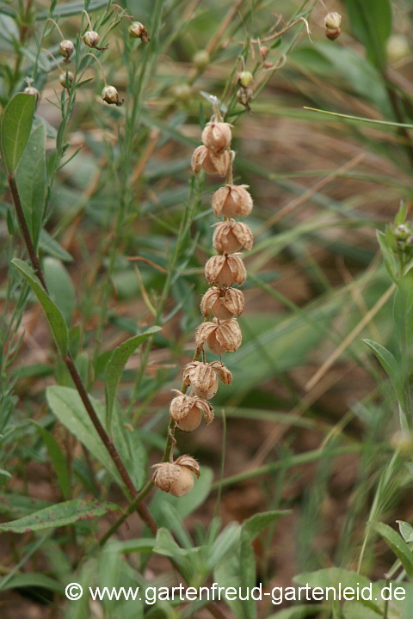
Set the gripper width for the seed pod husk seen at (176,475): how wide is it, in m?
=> approximately 0.011 m
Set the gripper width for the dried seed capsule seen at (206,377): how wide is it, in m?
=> approximately 0.011 m
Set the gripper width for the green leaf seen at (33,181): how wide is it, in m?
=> approximately 0.007 m
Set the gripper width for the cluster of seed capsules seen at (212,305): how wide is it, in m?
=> approximately 0.009 m
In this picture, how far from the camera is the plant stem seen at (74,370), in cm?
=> approximately 26.2 cm
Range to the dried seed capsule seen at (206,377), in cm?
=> approximately 24.0 cm
